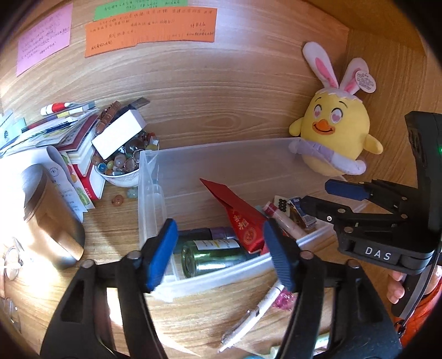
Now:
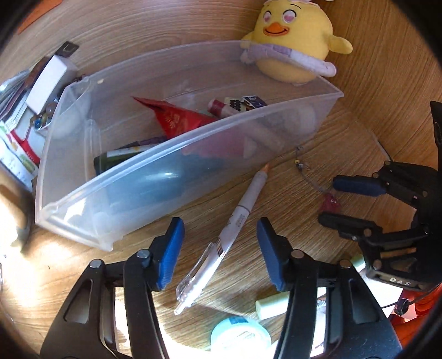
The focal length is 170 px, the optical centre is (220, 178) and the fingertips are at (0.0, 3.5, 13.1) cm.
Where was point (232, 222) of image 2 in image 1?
[268, 297]
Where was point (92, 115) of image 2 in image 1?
[157, 179]
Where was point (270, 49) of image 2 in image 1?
[316, 150]
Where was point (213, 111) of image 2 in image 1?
[267, 212]
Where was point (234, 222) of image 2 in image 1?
[270, 297]
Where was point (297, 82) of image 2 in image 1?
[332, 176]
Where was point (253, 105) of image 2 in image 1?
[296, 208]
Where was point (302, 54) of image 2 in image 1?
[341, 156]
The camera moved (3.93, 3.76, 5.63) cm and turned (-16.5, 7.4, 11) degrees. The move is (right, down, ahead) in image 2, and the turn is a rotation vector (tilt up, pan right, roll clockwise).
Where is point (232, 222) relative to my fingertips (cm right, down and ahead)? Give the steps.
Same point in image 1: (268, 297)
Lens distortion: too large to triangulate
Estimated depth ~ 11.9 cm
Right of the camera = (x - centre x) * depth / focal length = (232 - 220) * 11.9 / 170 = 0.8 cm
Down from the camera = (y - centre y) * depth / focal length = (222 - 178) * 11.9 / 170 = 3.1 cm
Offset = (right, down, depth) - fingertips = (0.8, 3.1, 11.9) - (0.0, 3.5, 13.1) = (0.8, -0.4, -1.2) cm
Between the fingers? yes
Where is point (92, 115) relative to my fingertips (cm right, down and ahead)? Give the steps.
Same point in image 1: (157, 179)
Lens distortion: too large to triangulate
Estimated depth ~ 15.3 cm
Right of the camera ~ -15.7 cm
Down from the camera ~ -7.7 cm
Offset = (right, down, depth) - fingertips = (-15.7, -7.7, 15.3) - (0.0, 3.5, 13.1) = (-15.7, -11.2, 2.2) cm
Between the fingers? no
